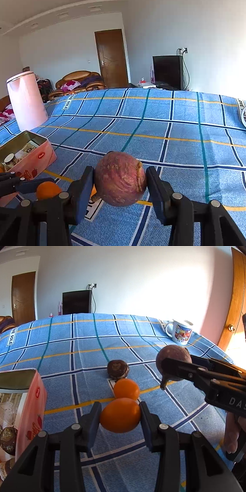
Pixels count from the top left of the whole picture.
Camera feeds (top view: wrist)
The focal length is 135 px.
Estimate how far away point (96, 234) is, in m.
0.125
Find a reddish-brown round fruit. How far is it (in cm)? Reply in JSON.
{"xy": [120, 179], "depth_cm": 9.5}
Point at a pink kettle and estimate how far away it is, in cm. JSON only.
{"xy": [27, 101], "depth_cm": 39.3}
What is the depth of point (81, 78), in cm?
346.5
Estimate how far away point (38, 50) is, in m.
3.148
